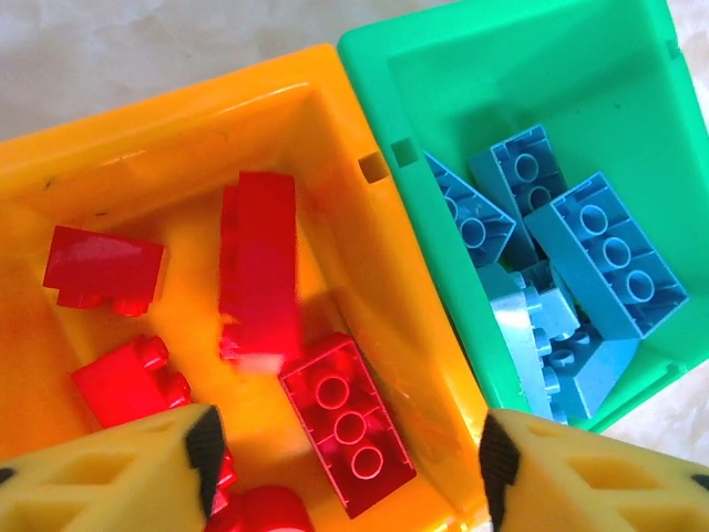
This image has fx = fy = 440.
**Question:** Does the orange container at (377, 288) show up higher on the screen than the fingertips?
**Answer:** yes

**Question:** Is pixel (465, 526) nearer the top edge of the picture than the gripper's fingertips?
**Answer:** no

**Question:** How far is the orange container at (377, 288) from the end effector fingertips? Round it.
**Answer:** 5 cm

